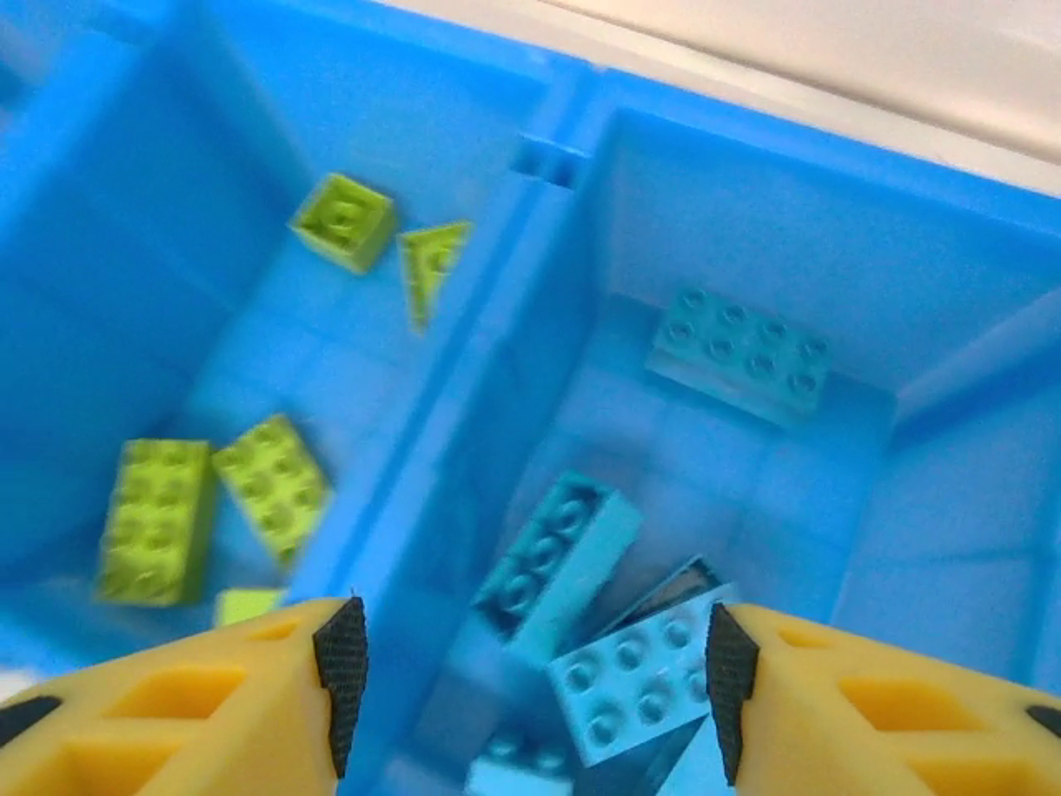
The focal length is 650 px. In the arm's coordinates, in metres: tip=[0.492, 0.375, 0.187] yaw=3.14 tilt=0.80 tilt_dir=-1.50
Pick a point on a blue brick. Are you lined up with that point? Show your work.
Blue brick: at (632, 687)
Going straight down, the gripper lands at: (561, 624)
Offset right in the image ≈ 0.021 m
Offset up in the image ≈ -0.019 m
Image right, in the arm's axes = (cos(yaw), sin(yaw)) = (cos(3.14), sin(3.14)) = (-1.000, 0.002)
Image up, in the arm's axes = (-sin(yaw), cos(yaw)) = (-0.002, -1.000)
Move = offset right × image right + offset up × image up = 0.021 × (-1.000, 0.002) + (-0.019) × (-0.002, -1.000) = (-0.021, 0.019) m
Goal = tip + move = (0.492, 0.375) + (-0.021, 0.019) = (0.471, 0.394) m
Distance to move = √((-0.021)² + 0.019²) = 0.028 m
Lined up (within 0.02 m)? 0.028 ≥ 0.02, so no
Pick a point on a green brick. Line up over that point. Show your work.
Green brick: at (159, 521)
Going straight down, the gripper lands at: (561, 624)
Offset right in the image ≈ -0.156 m
Offset up in the image ≈ 0.036 m
Image right, in the arm's axes = (cos(yaw), sin(yaw)) = (cos(3.14), sin(3.14)) = (-1.000, 0.002)
Image up, in the arm's axes = (-sin(yaw), cos(yaw)) = (-0.002, -1.000)
Move = offset right × image right + offset up × image up = -0.156 × (-1.000, 0.002) + 0.036 × (-0.002, -1.000) = (0.156, -0.036) m
Goal = tip + move = (0.492, 0.375) + (0.156, -0.036) = (0.648, 0.339) m
Distance to move = √(0.156² + (-0.036)²) = 0.160 m
Lined up before the move (within 0.02 m)? 0.160 ≥ 0.02, so no
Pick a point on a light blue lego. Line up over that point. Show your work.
Light blue lego: at (750, 357)
Going straight down, the gripper lands at: (561, 624)
Offset right in the image ≈ 0.072 m
Offset up in the image ≈ 0.095 m
Image right, in the arm's axes = (cos(yaw), sin(yaw)) = (cos(3.14), sin(3.14)) = (-1.000, 0.002)
Image up, in the arm's axes = (-sin(yaw), cos(yaw)) = (-0.002, -1.000)
Move = offset right × image right + offset up × image up = 0.072 × (-1.000, 0.002) + 0.095 × (-0.002, -1.000) = (-0.072, -0.095) m
Goal = tip + move = (0.492, 0.375) + (-0.072, -0.095) = (0.420, 0.280) m
Distance to move = √((-0.072)² + (-0.095)²) = 0.119 m
Lined up before the move (within 0.02 m)? 0.119 ≥ 0.02, so no
